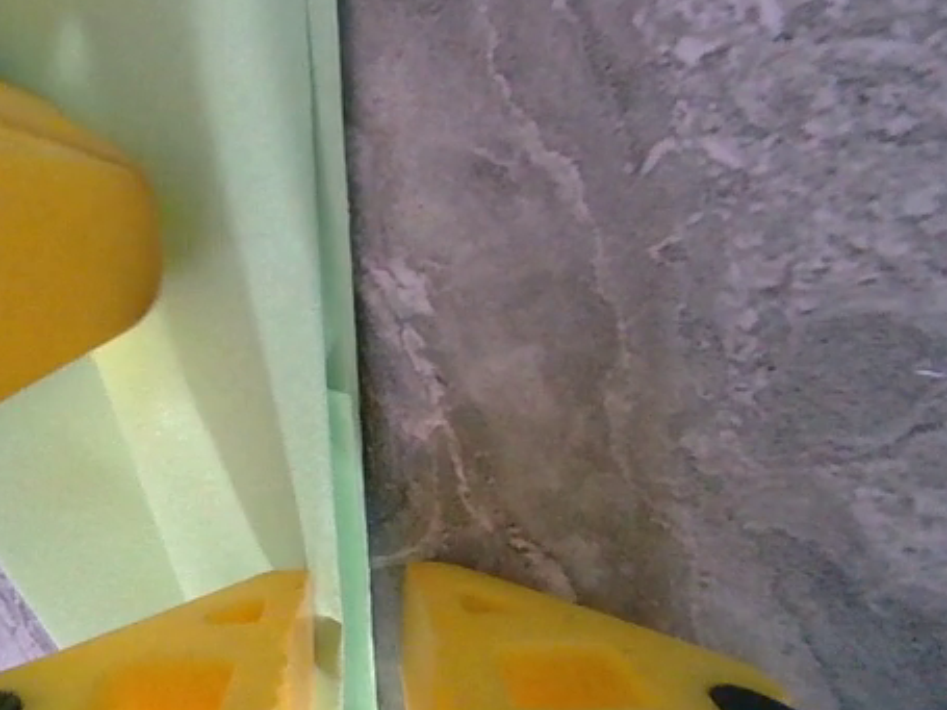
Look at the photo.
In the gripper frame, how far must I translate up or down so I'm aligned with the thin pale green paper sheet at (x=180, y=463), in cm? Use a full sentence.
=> The end-effector-frame vertical offset from the gripper line to the thin pale green paper sheet at (x=180, y=463) comes out to 0.4 cm up.
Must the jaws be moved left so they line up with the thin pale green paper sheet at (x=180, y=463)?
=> Yes
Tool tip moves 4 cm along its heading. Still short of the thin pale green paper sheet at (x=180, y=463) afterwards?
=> No
